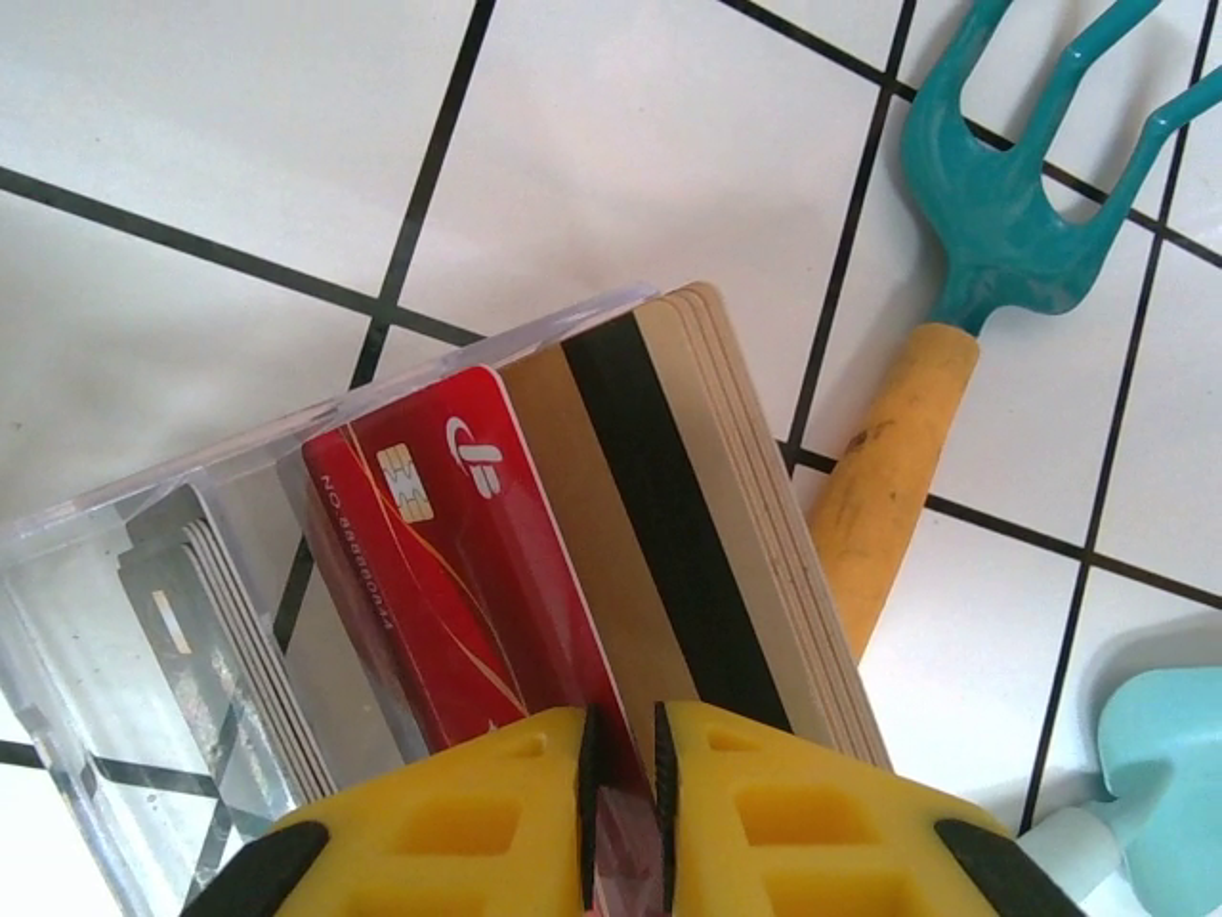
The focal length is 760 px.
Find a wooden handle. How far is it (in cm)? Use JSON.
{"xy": [867, 511], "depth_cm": 16.8}
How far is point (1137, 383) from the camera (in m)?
0.220
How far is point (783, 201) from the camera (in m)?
0.184
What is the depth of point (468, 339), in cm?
16.1
